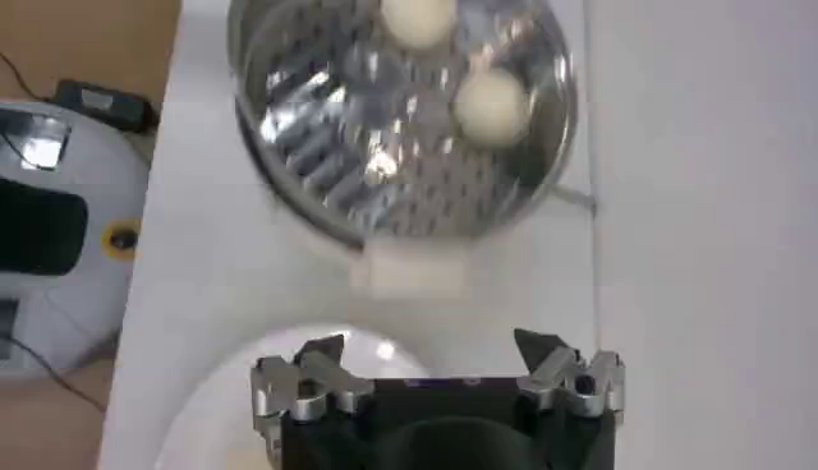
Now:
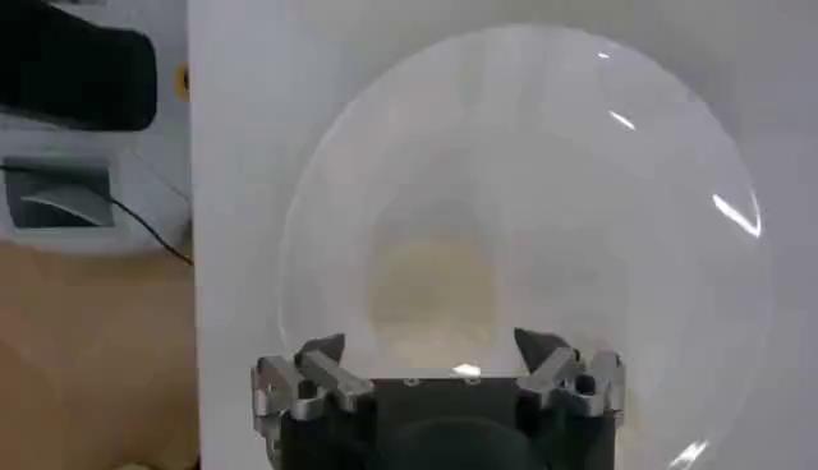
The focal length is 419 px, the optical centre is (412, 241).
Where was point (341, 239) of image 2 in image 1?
[203, 446]
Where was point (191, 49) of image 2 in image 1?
[126, 321]
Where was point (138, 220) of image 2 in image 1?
[35, 356]
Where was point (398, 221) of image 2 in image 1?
[240, 433]
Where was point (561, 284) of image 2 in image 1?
out of view
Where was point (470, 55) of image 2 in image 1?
[293, 340]
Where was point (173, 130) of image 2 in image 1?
[90, 278]
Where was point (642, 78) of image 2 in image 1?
[391, 352]
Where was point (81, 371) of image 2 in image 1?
out of view
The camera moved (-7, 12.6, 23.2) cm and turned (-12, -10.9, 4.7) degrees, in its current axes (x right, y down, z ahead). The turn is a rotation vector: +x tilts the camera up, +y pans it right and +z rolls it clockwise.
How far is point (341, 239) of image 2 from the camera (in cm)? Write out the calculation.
Match in image 1: (203, 446)
Lens distortion: small
Corrected for the turn = (203, 446) rotated by (12, 10.9, -4.7) degrees = (318, 347)
Parallax in y = 347 - 239 = 108 px
Pixels from centre = 347 - 241 = 106 px
Depth = (focal length × move down - pixels from centre × move ahead) / parallax = (419 × 12.6 - 106 × 23.2) / 108 = (5279.4 - 2459.2) / 108 = 2820.2 / 108 = 26.1 cm
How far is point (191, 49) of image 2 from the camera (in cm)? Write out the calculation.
Match in image 1: (126, 321)
Lens distortion: small
Corrected for the turn = (126, 321) rotated by (12, 10.9, -4.7) degrees = (238, 246)
Parallax in y = 246 - 49 = 197 px
Pixels from centre = 246 - 241 = 5 px
Depth = (focal length × move down - pixels from centre × move ahead) / parallax = (419 × 12.6 - 5 × 23.2) / 197 = (5279.4 - 116) / 197 = 5163.4 / 197 = 26.2 cm
